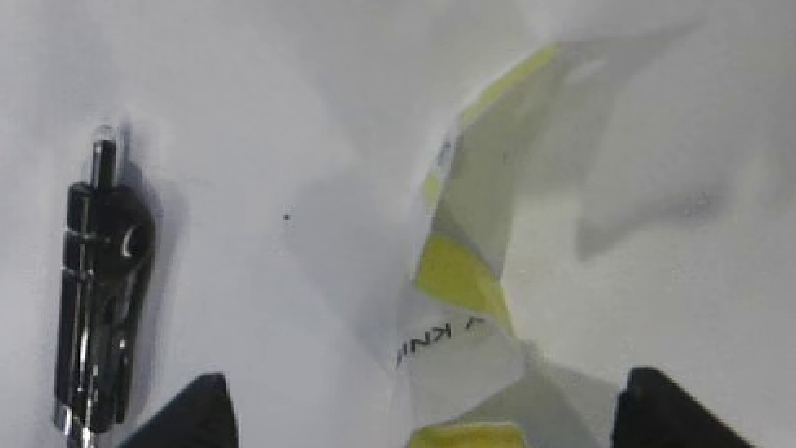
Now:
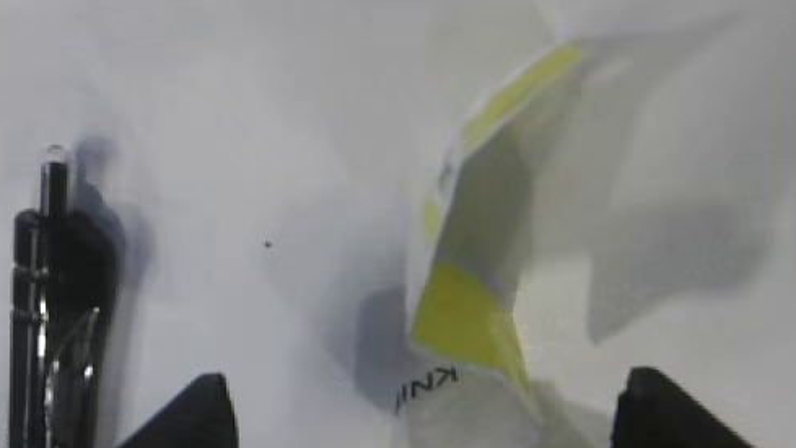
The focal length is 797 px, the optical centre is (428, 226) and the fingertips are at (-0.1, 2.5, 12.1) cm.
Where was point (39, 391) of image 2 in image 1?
[84, 343]
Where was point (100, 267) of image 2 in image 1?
[140, 235]
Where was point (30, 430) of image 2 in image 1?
[74, 376]
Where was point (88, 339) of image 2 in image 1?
[128, 299]
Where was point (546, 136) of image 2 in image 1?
[530, 122]
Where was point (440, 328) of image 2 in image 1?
[437, 289]
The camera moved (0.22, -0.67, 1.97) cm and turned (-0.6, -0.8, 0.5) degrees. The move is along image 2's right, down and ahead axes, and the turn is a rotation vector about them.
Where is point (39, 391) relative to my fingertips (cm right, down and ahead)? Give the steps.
Same point in image 1: (84, 343)
Lens distortion: small
With the camera's turn undone = (84, 343) rotated by (0.6, 0.8, -0.5) degrees = (99, 337)
Disparity in x = 99 - 39 = 60 px
Pixels from centre = 99 - 428 = -329 px
Depth = (focal length * move right - pixels from centre * move ahead) / disparity = (797 * 0.22 - (-329) * 1.97) / 60 = (175.34 - (-648.13)) / 60 = 823.47 / 60 = 13.7 cm
Right of the camera = (x - centre x) * depth / focal length = (39 - 428) * 13.7 / 797 = -6.7 cm
Down from the camera = (y - centre y) * depth / focal length = (391 - 226) * 13.7 / 797 = 2.8 cm
From the fingertips = (right, down, depth) - fingertips = (-6.7, 2.8, 13.7) - (-0.1, 2.5, 12.1) = (-6.6, 0.3, 1.6) cm
Between the fingers? no
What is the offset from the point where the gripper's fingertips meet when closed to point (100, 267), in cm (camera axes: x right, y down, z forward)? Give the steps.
Same point in image 1: (140, 235)
Lens distortion: small
With the camera's turn undone = (140, 235) rotated by (0.6, 0.8, -0.5) degrees = (153, 229)
Disparity in x = 153 - 100 = 53 px
Pixels from centre = 153 - 428 = -275 px
Depth = (focal length * move right - pixels from centre * move ahead) / disparity = (797 * 0.22 - (-275) * 1.97) / 53 = (175.34 - (-541.75)) / 53 = 717.09 / 53 = 13.5 cm
Right of the camera = (x - centre x) * depth / focal length = (100 - 428) * 13.5 / 797 = -5.6 cm
Down from the camera = (y - centre y) * depth / focal length = (267 - 226) * 13.5 / 797 = 0.7 cm
From the fingertips = (right, down, depth) - fingertips = (-5.6, 0.7, 13.5) - (-0.1, 2.5, 12.1) = (-5.5, -1.8, 1.4) cm
Between the fingers? no
